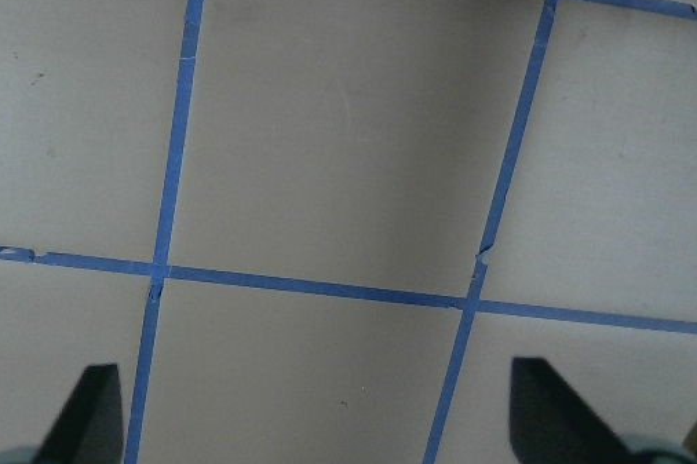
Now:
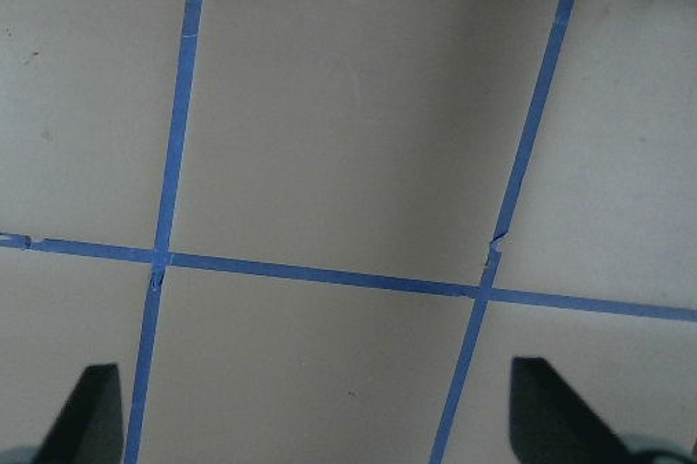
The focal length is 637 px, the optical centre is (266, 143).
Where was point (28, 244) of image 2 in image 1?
[32, 257]
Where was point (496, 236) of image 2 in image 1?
[482, 248]
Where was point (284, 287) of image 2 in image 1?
[278, 298]
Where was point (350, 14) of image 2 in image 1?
[340, 37]
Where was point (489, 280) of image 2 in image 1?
[476, 291]
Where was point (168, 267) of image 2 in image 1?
[167, 280]
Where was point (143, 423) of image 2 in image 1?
[142, 433]
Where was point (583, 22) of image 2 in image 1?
[561, 45]
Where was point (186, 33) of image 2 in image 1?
[185, 56]
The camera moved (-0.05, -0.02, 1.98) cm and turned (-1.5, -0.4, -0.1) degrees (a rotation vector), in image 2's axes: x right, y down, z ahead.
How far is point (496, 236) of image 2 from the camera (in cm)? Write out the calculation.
Same point in image 1: (482, 248)
Lens distortion: small
Without the rotation = (482, 248) rotated by (1.5, 0.4, 0.1) degrees = (486, 232)
Parallax in x = 486 - 496 = -10 px
Pixels from centre = 486 - 266 = 220 px
Depth = (focal length × move right - pixels from centre × move ahead) / parallax = (637 × (-0.05) - 220 × 1.98) / (-10) = (-31.85 - 435.6) / (-10) = -467.45 / (-10) = 46.7 cm
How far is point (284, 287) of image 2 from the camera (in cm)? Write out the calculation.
Same point in image 1: (278, 298)
Lens distortion: small
Without the rotation = (278, 298) rotated by (1.5, 0.4, 0.1) degrees = (282, 280)
Parallax in y = 280 - 287 = -7 px, too small to triangulate
Depth by eye ≈ 46.2 cm
